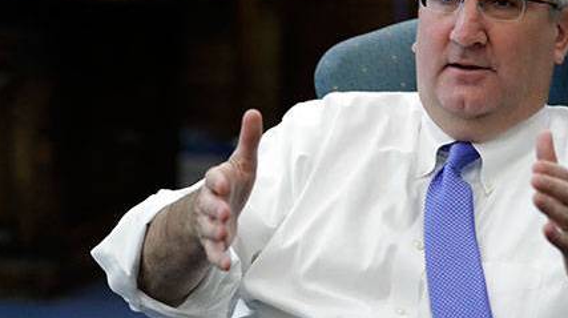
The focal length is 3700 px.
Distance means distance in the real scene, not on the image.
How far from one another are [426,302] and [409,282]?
49 millimetres

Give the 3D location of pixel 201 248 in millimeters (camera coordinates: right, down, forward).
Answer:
(-91, 98, 4080)

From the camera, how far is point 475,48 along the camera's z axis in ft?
14.6

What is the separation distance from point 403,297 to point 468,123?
0.30 meters

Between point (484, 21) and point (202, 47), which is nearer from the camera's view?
point (484, 21)

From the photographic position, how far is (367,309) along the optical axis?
432 centimetres

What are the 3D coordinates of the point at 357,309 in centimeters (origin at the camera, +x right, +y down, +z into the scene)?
(9, 18, 432)

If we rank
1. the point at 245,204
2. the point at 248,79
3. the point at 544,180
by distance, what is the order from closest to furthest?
the point at 544,180
the point at 245,204
the point at 248,79

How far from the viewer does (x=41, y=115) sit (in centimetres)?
901

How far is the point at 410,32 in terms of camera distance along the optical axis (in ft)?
16.8

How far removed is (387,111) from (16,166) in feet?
14.6

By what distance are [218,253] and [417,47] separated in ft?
2.92

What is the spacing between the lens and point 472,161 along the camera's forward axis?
14.7 feet

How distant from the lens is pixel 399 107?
472 centimetres

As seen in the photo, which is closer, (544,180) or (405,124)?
(544,180)

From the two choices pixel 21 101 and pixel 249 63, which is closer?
pixel 21 101

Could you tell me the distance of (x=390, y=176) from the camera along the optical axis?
4549 mm

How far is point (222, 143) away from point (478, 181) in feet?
26.9

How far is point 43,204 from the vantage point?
9066mm

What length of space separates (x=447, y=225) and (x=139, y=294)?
0.38 meters

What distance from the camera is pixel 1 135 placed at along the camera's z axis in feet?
29.7

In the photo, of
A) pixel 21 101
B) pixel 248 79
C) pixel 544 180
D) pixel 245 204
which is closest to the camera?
pixel 544 180

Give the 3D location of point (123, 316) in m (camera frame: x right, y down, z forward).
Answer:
(-0.38, 0.37, 8.74)
